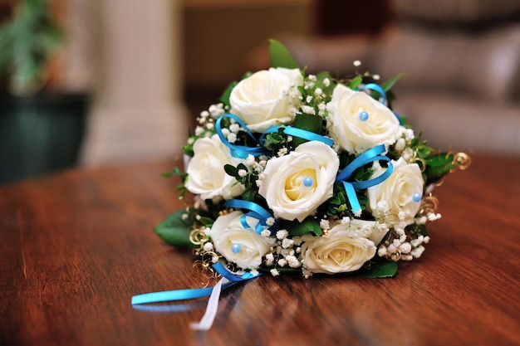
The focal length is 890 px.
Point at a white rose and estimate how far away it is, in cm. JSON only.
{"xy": [300, 180], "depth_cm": 71.7}
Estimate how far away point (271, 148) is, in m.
0.754
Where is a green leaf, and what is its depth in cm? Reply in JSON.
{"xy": [380, 270], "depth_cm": 74.8}
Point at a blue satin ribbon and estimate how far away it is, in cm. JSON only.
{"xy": [192, 292], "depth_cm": 70.7}
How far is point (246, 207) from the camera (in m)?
0.743
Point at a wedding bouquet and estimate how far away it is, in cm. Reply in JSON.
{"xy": [305, 180], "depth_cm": 70.6}
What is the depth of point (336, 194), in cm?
73.4
